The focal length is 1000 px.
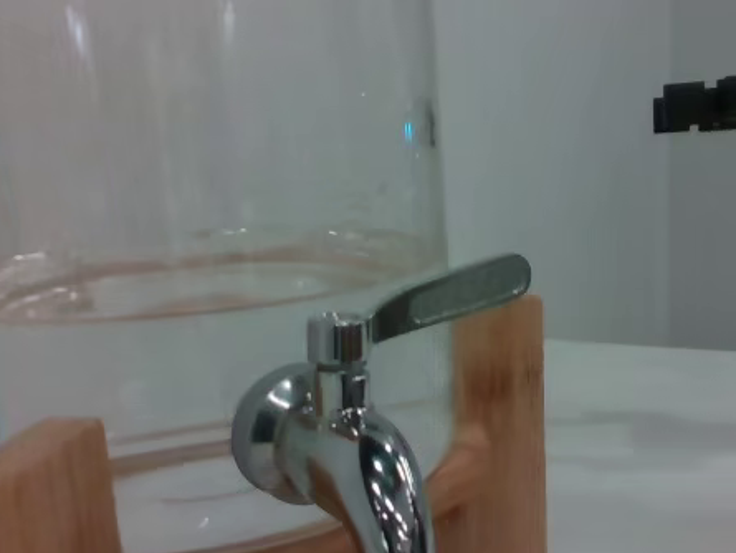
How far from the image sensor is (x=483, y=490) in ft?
1.07

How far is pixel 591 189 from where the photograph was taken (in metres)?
0.97

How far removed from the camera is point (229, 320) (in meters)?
0.23

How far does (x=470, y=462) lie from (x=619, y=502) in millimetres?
209

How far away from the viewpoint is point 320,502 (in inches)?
8.46

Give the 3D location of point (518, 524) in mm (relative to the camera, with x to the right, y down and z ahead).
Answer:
(50, 83, 334)

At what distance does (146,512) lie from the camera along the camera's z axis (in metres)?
0.24

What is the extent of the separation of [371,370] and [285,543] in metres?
0.05

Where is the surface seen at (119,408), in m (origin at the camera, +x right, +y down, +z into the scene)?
(-0.058, 0.031, 0.239)

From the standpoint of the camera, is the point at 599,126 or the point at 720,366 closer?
the point at 720,366

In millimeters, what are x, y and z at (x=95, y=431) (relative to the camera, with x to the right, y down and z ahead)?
(-59, 34, 222)

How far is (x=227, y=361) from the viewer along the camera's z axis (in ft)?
0.77

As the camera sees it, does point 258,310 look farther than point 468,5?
No

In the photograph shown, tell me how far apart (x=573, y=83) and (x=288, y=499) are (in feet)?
2.47

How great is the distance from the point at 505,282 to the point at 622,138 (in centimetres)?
83.8

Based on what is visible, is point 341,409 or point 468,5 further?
point 468,5

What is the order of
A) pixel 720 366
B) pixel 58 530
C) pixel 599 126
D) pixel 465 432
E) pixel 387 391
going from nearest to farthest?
1. pixel 58 530
2. pixel 387 391
3. pixel 465 432
4. pixel 720 366
5. pixel 599 126

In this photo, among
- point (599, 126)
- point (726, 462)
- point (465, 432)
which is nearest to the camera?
point (465, 432)

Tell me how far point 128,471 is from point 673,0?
3.266 ft

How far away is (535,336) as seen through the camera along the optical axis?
0.33 metres

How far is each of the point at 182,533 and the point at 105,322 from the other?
54 millimetres

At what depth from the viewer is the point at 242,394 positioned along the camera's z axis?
236 mm

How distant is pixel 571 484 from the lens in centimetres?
51.1
